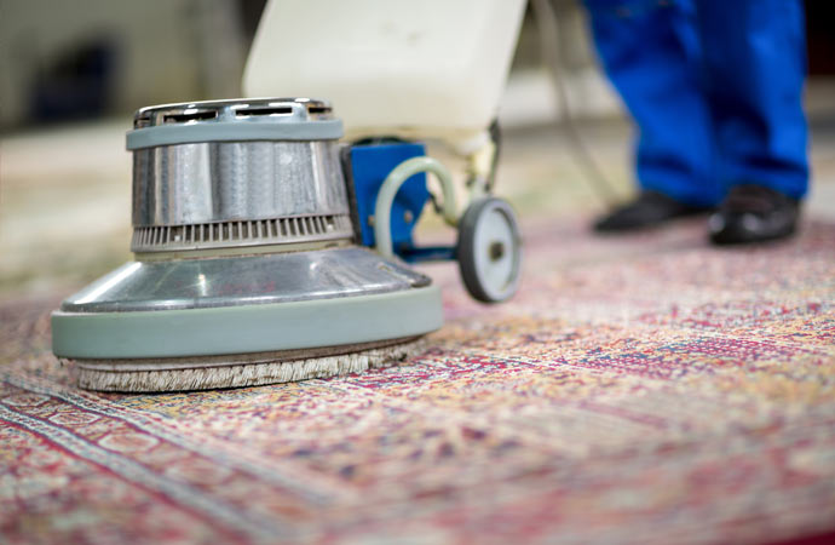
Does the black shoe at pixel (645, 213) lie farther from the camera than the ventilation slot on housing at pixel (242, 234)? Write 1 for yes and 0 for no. 1
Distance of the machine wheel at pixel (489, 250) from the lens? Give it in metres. Looks like 1.923 m.
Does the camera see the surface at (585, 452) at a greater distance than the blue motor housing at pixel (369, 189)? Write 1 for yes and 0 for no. 0
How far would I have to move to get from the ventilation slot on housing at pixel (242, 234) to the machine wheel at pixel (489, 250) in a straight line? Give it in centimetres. 33.4 cm
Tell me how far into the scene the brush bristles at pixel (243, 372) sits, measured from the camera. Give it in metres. Looks like 1.723 m.
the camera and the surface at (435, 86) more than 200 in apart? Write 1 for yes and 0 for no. 0
